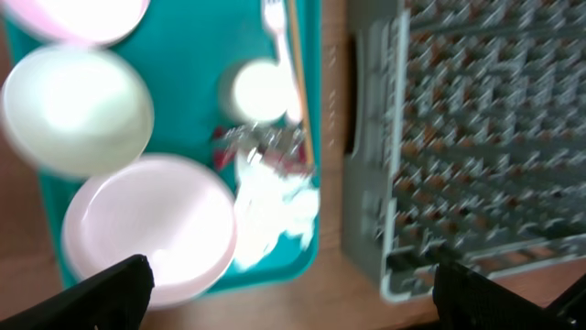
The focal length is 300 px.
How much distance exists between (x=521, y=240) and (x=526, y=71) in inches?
10.56

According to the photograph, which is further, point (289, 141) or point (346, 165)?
point (346, 165)

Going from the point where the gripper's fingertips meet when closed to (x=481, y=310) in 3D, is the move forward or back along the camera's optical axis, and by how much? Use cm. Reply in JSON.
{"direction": "back", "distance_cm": 2.2}

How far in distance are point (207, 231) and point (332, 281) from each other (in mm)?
209

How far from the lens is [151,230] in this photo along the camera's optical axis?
353mm

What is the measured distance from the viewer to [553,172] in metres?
0.483

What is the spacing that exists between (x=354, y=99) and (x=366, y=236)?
178 mm

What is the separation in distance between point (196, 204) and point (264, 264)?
127 mm

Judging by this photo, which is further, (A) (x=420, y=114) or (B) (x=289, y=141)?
(A) (x=420, y=114)

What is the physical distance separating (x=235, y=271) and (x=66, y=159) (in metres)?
0.235

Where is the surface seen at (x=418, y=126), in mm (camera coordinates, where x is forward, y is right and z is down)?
(407, 171, -55)

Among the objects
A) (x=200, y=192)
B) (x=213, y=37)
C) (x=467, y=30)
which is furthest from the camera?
(x=467, y=30)

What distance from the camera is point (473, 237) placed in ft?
1.514

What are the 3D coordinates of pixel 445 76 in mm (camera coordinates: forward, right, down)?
(397, 204, -120)

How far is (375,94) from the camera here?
331 millimetres

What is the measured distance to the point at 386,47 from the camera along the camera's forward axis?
0.303 metres

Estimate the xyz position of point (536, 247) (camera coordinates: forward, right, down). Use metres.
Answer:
(0.479, 0.394, 0.133)

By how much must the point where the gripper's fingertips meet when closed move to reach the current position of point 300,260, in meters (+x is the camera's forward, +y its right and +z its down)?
(0.324, 0.011, 0.100)

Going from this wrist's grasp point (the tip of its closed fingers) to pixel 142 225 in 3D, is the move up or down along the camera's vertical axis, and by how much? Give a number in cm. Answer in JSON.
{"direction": "down", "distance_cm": 3.7}

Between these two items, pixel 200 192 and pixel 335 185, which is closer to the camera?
pixel 200 192

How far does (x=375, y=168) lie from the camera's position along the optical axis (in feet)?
1.119

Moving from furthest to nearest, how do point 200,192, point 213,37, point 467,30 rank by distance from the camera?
1. point 467,30
2. point 200,192
3. point 213,37

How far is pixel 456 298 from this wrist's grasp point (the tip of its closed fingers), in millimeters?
49

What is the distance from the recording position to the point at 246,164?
326mm

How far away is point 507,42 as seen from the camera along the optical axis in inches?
16.26

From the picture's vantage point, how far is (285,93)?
0.280 metres

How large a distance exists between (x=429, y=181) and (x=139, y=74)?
1.310ft
